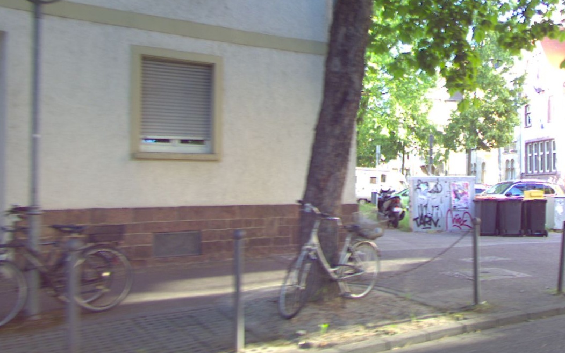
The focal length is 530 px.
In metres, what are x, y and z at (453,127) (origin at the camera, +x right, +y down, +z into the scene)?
(9.24, -2.54, 27.81)

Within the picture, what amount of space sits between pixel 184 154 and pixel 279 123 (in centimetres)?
185

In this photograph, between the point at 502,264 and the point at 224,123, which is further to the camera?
the point at 224,123

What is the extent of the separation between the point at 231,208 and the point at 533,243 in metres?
6.99

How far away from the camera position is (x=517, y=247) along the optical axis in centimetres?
1089

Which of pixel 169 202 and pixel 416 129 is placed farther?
pixel 416 129

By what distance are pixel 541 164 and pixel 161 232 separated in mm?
38998

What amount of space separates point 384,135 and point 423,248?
32446mm

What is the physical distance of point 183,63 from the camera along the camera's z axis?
9.55m

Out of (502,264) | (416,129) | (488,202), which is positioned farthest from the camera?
(416,129)

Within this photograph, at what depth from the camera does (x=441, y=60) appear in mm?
9739

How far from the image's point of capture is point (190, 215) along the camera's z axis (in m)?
9.36

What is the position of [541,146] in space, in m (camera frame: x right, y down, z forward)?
(20.95, -2.36, 40.80)

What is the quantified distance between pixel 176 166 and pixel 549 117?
3772 cm

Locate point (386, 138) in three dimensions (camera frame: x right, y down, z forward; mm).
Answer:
(8916, -3107, 44838)

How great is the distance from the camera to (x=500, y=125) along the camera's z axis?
27007 mm

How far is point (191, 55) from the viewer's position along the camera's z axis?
9.46 m

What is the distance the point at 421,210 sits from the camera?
1557cm

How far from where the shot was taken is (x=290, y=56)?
1016cm

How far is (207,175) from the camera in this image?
9554mm

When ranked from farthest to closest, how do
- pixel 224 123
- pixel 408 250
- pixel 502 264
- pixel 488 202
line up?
pixel 488 202 > pixel 408 250 > pixel 224 123 > pixel 502 264

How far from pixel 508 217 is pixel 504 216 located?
0.83 feet

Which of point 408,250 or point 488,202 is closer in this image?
point 408,250
